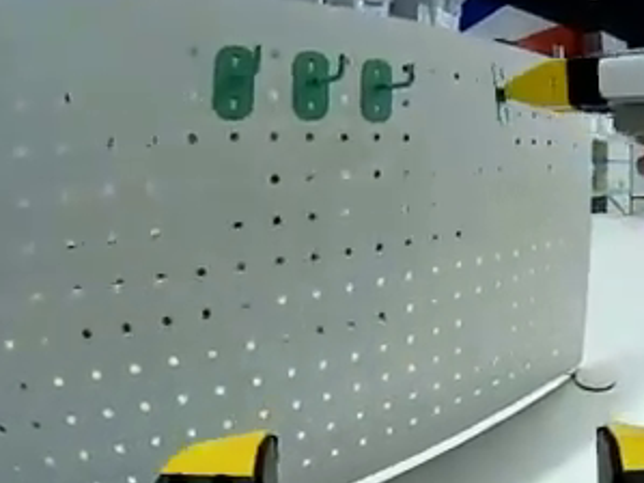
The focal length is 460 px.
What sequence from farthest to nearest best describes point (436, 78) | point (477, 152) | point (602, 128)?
1. point (602, 128)
2. point (477, 152)
3. point (436, 78)

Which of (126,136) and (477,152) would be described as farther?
(477,152)

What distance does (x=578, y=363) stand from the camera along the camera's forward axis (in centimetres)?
48.7

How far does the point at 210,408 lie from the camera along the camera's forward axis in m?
0.279

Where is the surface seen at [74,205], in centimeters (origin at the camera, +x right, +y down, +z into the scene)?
(-14.0, -1.7, 22.7)

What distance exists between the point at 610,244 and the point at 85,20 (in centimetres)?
143.1

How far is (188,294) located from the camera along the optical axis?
26.5cm

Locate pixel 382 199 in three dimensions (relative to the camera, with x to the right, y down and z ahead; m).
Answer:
(0.042, -0.030, 0.318)

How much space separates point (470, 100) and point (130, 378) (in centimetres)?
32.4

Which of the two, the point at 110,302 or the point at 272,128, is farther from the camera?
the point at 272,128

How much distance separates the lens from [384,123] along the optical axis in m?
0.311

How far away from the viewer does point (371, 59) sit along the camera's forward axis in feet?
0.974

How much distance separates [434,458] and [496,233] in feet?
0.703

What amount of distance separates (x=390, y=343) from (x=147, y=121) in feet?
0.759

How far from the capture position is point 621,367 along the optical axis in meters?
0.472

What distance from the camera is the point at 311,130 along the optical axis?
0.287 meters

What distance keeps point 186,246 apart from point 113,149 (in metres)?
0.070

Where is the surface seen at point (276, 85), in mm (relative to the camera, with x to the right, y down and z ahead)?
(-31, -95, 271)

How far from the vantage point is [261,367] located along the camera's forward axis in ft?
0.960

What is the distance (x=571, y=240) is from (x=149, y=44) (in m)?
0.443

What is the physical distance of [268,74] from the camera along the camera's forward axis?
0.267 metres

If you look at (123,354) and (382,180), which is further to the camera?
(382,180)

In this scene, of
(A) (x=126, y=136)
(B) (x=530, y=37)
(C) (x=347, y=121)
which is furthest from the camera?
(B) (x=530, y=37)
